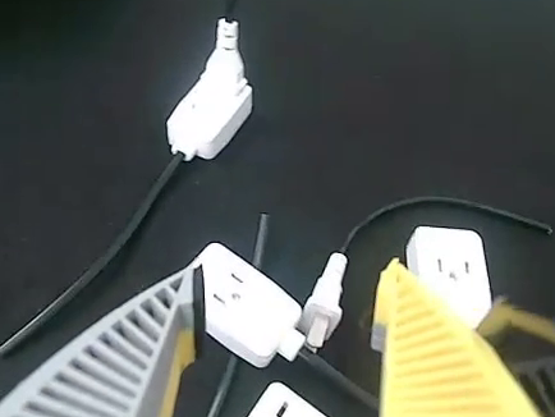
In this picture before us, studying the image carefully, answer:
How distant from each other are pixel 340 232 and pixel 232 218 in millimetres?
54

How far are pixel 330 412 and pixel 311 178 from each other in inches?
4.71

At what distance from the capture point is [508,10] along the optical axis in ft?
1.371

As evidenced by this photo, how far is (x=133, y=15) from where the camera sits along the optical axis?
0.375 m

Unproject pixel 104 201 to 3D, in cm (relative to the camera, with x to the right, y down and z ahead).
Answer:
(-8.7, -0.3, 28.6)

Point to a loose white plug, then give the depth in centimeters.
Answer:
(322, 301), 24.6 centimeters

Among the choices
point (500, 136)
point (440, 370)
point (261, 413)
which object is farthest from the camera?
point (500, 136)

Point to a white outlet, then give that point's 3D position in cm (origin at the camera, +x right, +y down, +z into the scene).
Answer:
(244, 308), at (-1.3, 4.1, 23.8)

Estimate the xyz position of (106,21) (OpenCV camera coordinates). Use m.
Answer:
(-0.112, -0.123, 0.369)

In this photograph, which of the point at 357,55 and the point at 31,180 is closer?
the point at 31,180

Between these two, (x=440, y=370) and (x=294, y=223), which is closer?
(x=440, y=370)

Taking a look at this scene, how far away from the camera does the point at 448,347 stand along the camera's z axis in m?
0.101

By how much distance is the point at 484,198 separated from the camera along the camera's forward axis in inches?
12.37

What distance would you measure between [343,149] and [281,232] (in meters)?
0.067

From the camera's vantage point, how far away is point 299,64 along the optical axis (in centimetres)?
36.3

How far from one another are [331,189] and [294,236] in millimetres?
36

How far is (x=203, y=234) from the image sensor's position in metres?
0.282

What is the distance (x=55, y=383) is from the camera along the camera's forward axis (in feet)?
0.287

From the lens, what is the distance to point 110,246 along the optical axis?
0.266m
